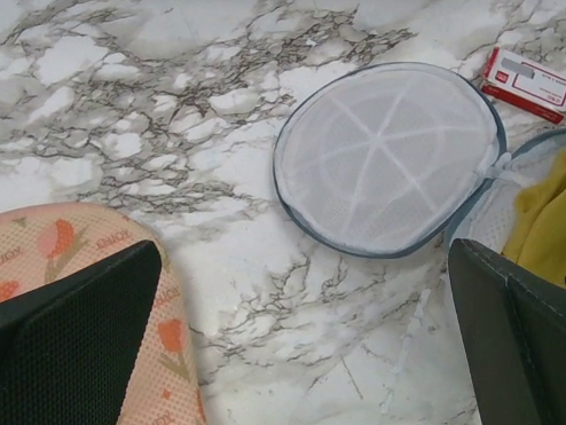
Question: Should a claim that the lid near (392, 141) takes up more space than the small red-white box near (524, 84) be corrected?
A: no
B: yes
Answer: A: no

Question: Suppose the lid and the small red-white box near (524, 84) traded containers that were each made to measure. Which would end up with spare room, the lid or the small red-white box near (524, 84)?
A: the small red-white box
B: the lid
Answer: A: the small red-white box

